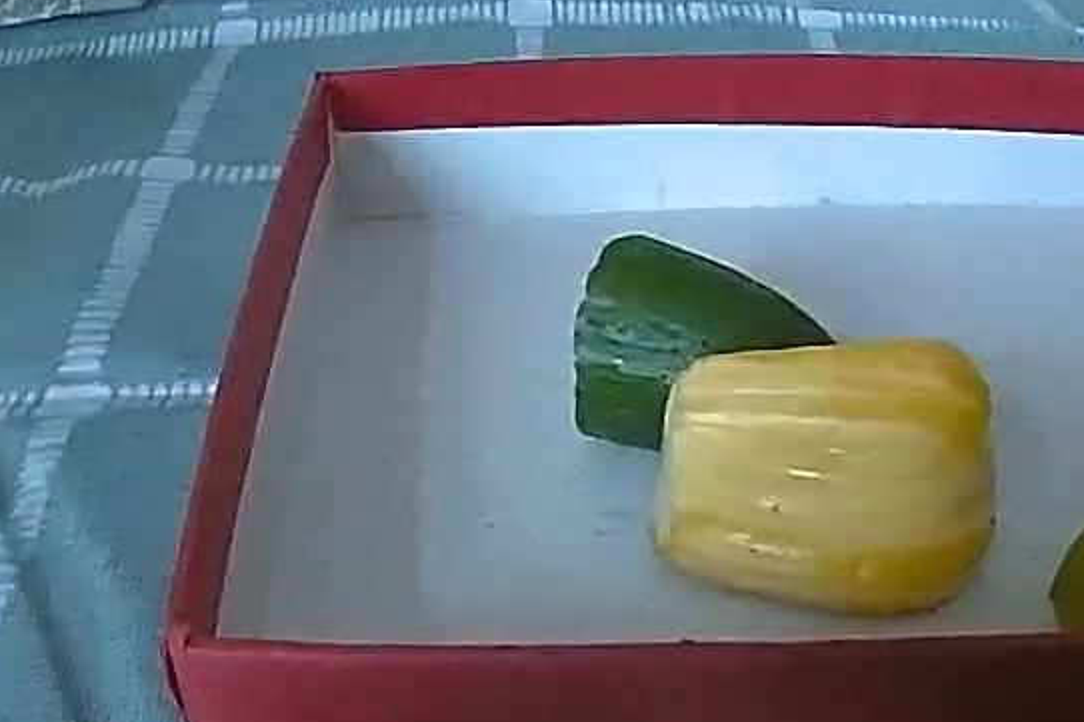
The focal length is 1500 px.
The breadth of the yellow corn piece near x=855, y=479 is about 1.9 in.
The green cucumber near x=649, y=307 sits 9.0 in from the camera.
